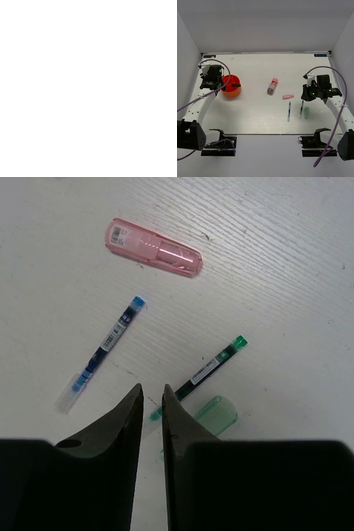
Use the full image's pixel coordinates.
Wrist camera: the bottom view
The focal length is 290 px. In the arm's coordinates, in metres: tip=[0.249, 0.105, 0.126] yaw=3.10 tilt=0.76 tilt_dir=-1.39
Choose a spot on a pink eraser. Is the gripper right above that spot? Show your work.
Pink eraser: pixel (153, 247)
Where the gripper would land: (184, 358)
Gap right in the picture ≈ -0.025 m
Gap up in the picture ≈ 0.094 m
Picture right, in the arm's axes = (cos(yaw), sin(yaw)) = (cos(3.10), sin(3.10)) = (-0.999, 0.042)
Picture up, in the arm's axes = (-sin(yaw), cos(yaw)) = (-0.042, -0.999)
Move = gap right × picture right + gap up × picture up = -0.025 × (-0.999, 0.042) + 0.094 × (-0.042, -0.999) = (0.021, -0.095) m
Goal = tip + move = (0.249, 0.105) + (0.021, -0.095) = (0.270, 0.010) m
Length of the move = √(0.021² + (-0.095)²) = 0.097 m
Lined up (within 0.02 m)? 0.097 ≥ 0.02, so no
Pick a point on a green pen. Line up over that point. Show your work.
Green pen: pixel (205, 370)
Where the gripper would land: (184, 358)
Gap right in the picture ≈ 0.019 m
Gap up in the picture ≈ -0.009 m
Picture right, in the arm's axes = (cos(yaw), sin(yaw)) = (cos(3.10), sin(3.10)) = (-0.999, 0.042)
Picture up, in the arm's axes = (-sin(yaw), cos(yaw)) = (-0.042, -0.999)
Move = gap right × picture right + gap up × picture up = 0.019 × (-0.999, 0.042) + (-0.009) × (-0.042, -0.999) = (-0.019, 0.010) m
Goal = tip + move = (0.249, 0.105) + (-0.019, 0.010) = (0.230, 0.115) m
Length of the move = √((-0.019)² + 0.010²) = 0.021 m
Already lined up (within 0.02 m)? 0.021 ≥ 0.02, so no
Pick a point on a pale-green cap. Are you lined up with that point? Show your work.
Pale-green cap: pixel (216, 414)
Where the gripper would land: (184, 358)
Gap right in the picture ≈ 0.030 m
Gap up in the picture ≈ -0.048 m
Picture right, in the arm's axes = (cos(yaw), sin(yaw)) = (cos(3.10), sin(3.10)) = (-0.999, 0.042)
Picture up, in the arm's axes = (-sin(yaw), cos(yaw)) = (-0.042, -0.999)
Move = gap right × picture right + gap up × picture up = 0.030 × (-0.999, 0.042) + (-0.048) × (-0.042, -0.999) = (-0.028, 0.049) m
Goal = tip + move = (0.249, 0.105) + (-0.028, 0.049) = (0.221, 0.154) m
Length of the move = √((-0.028)² + 0.049²) = 0.056 m
Lined up (within 0.02 m)? 0.056 ≥ 0.02, so no
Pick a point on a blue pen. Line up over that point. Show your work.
Blue pen: pixel (99, 355)
Where the gripper would land: (184, 358)
Gap right in the picture ≈ -0.079 m
Gap up in the picture ≈ 0.001 m
Picture right, in the arm's axes = (cos(yaw), sin(yaw)) = (cos(3.10), sin(3.10)) = (-0.999, 0.042)
Picture up, in the arm's axes = (-sin(yaw), cos(yaw)) = (-0.042, -0.999)
Move = gap right × picture right + gap up × picture up = -0.079 × (-0.999, 0.042) + 0.001 × (-0.042, -0.999) = (0.079, -0.004) m
Goal = tip + move = (0.249, 0.105) + (0.079, -0.004) = (0.328, 0.101) m
Length of the move = √(0.079² + (-0.004)²) = 0.079 m
Already lined up (within 0.02 m)? 0.079 ≥ 0.02, so no
